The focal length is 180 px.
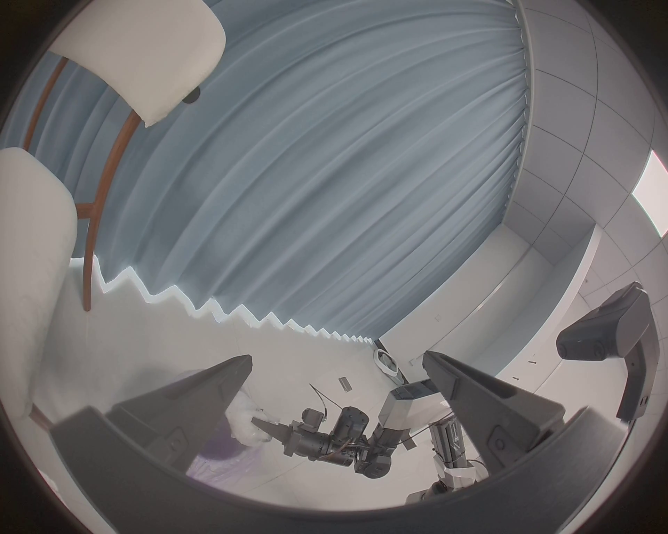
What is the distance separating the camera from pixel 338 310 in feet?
4.396

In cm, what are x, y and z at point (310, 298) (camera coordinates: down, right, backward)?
(18.6, -13.8, -107.6)

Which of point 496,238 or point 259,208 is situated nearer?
point 259,208

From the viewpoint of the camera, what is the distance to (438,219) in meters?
1.111

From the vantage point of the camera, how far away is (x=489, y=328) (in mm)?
1835

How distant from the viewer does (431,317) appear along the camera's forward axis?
87.42 inches

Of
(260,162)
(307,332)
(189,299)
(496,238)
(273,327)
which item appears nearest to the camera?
(260,162)

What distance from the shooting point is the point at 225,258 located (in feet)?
1.985

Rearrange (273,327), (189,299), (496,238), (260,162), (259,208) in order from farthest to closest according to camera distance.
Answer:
(496,238) → (273,327) → (189,299) → (259,208) → (260,162)

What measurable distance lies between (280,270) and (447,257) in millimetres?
1653

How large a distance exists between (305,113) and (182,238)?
52.7 centimetres

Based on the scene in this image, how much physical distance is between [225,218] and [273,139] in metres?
0.316

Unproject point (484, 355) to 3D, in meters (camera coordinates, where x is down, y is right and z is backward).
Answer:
(1.133, 1.959, -1.769)

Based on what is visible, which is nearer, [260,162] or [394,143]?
[260,162]

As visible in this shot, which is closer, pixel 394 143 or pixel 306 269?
pixel 394 143

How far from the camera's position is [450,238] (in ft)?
4.673

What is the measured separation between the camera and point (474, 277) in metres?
2.082

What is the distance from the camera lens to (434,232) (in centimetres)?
120.5

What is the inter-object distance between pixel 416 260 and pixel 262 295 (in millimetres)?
1167

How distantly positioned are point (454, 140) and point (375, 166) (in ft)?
1.749

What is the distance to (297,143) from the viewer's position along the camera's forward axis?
20.23 inches

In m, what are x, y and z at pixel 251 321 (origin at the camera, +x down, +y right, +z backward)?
(0.308, -0.475, -0.961)

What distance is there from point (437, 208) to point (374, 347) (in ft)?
6.527
